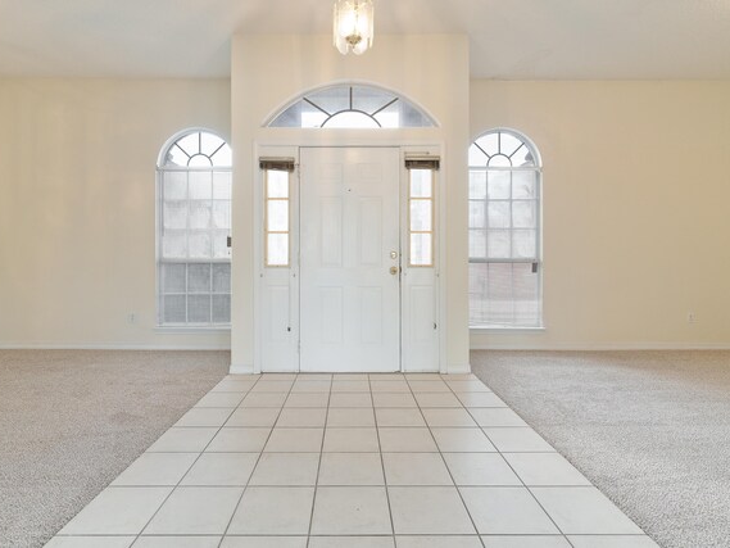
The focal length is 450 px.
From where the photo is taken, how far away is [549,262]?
5.40 meters

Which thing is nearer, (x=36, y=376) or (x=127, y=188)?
(x=36, y=376)

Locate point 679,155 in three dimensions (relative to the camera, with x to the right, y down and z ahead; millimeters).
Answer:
(3674, -1382, 5445)

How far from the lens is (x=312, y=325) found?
4.26 metres

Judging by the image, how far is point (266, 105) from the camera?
423cm

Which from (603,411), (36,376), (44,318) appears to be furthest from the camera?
(44,318)

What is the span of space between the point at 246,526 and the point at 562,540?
1177 millimetres

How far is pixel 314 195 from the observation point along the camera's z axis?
168 inches

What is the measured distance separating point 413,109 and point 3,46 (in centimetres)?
418

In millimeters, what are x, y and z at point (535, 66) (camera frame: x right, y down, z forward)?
(1851, -2260, 5006)

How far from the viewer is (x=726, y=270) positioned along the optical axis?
17.9 feet

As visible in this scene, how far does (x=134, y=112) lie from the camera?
207 inches

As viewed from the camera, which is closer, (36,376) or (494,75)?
(36,376)

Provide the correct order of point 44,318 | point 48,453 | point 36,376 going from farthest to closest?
point 44,318
point 36,376
point 48,453

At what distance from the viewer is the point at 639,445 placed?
8.58 feet

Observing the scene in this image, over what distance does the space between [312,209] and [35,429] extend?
8.76 feet

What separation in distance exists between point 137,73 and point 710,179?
6755mm

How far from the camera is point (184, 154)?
5.41 m

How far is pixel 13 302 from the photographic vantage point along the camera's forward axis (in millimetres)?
5190

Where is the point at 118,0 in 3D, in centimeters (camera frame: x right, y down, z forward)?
(-206, -228, 373)

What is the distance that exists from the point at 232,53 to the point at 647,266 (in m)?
5.10

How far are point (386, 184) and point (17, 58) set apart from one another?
13.7 feet

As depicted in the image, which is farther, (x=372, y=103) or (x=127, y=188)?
(x=127, y=188)
